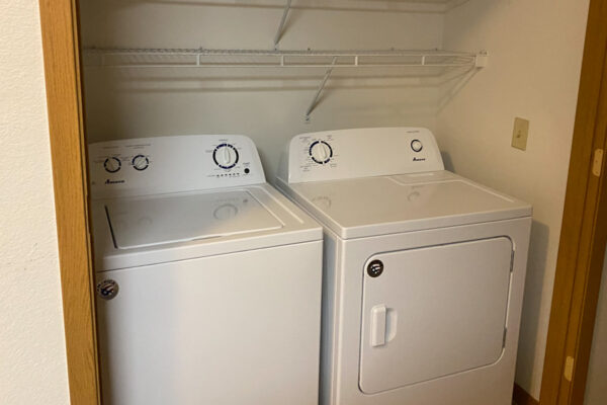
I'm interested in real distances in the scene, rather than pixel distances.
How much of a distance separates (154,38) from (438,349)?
1.44 meters

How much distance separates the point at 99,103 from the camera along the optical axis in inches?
79.0

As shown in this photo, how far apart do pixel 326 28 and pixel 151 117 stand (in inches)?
30.4

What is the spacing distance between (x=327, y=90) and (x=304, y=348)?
3.62 ft

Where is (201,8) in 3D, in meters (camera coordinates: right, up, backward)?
(-0.37, 0.70, -2.05)

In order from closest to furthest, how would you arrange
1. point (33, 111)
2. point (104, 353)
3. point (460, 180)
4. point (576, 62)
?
point (33, 111)
point (104, 353)
point (576, 62)
point (460, 180)

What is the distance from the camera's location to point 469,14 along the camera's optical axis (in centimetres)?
230

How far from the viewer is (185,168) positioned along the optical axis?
6.53 feet

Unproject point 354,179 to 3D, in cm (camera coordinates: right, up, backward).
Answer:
(19, 9, -217)

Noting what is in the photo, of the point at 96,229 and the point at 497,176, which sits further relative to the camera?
the point at 497,176

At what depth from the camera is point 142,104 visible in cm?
207

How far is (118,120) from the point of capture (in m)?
2.05

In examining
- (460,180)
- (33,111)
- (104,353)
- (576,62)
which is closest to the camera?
(33,111)

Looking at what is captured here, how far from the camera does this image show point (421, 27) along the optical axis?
2.42 metres

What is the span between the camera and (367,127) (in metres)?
2.46

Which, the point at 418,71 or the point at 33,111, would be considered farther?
the point at 418,71

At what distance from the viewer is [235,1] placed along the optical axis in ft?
6.84

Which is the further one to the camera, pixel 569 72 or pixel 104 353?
pixel 569 72

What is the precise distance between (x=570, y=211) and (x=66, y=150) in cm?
156

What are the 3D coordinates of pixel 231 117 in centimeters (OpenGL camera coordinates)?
(-28, 33, -221)

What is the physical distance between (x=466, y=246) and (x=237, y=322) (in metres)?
0.76

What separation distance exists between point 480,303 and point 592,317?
0.38m

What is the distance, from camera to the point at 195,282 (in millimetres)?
1518
